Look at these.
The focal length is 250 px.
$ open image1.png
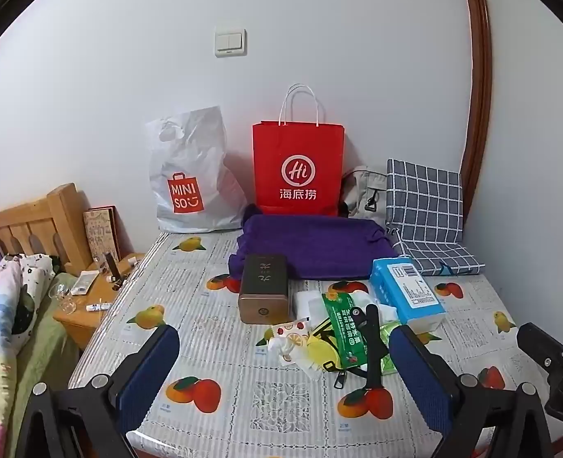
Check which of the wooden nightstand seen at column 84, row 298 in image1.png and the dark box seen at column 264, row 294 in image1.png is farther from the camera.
wooden nightstand

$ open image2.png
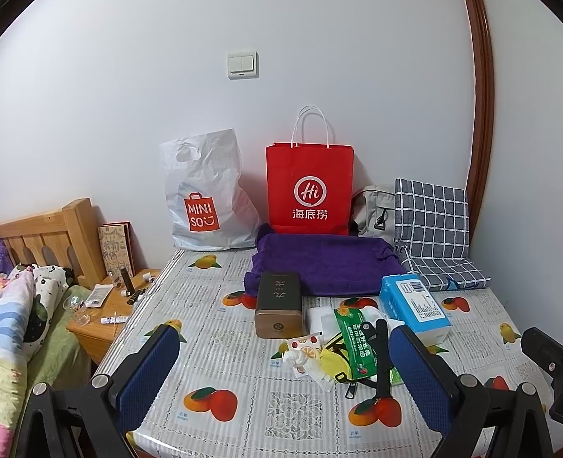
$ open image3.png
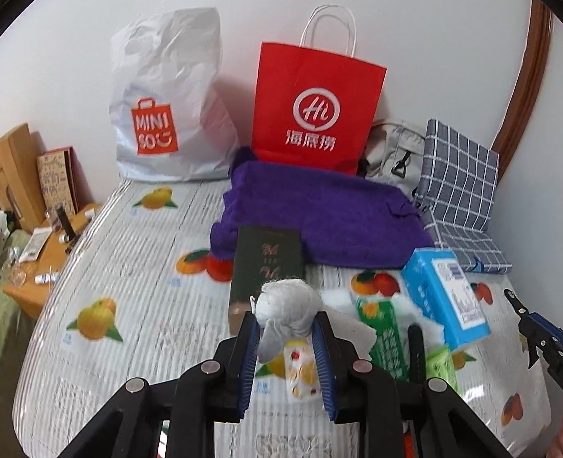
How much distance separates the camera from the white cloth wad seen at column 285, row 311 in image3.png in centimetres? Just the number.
11.1

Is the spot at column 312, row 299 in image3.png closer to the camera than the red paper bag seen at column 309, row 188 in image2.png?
Yes.

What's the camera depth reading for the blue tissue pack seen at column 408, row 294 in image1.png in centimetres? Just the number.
38.7

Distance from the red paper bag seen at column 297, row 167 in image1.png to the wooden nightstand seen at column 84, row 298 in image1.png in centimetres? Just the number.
80.1

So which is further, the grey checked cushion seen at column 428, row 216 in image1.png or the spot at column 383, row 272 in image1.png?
grey checked cushion seen at column 428, row 216 in image1.png

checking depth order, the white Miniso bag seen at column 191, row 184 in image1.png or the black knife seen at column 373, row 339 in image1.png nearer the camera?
black knife

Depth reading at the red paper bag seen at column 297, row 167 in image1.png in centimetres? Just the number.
63.1

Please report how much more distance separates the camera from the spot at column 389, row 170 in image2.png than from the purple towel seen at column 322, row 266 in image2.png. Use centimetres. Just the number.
13.6

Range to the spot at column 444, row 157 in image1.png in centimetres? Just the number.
71.8

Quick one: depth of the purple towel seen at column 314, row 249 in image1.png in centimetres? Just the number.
59.5

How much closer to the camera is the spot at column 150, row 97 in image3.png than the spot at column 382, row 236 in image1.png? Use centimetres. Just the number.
27.7

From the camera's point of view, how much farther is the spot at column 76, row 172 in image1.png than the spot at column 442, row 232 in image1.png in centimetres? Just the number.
11.0

